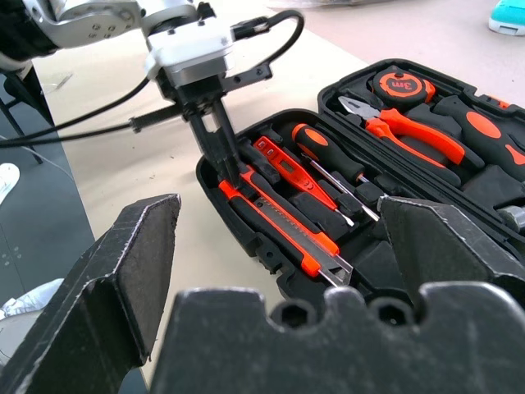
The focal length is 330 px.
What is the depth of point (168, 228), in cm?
9.3
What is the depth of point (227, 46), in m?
0.211
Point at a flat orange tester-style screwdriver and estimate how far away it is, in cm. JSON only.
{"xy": [289, 170], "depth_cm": 29.2}
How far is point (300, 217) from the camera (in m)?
0.256
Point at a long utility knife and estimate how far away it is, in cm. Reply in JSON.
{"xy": [283, 227], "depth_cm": 25.2}
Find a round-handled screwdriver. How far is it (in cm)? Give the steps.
Location: (327, 157)
Opposite edges: (320, 162), (334, 143)
Span in pixels = √((334 − 320)² + (162 − 143)²) = 24 px
Real span ≈ 2.2 cm
Distance = focal length × real span ÷ span in pixels = 330 × 2.2 ÷ 24 = 30.3 cm
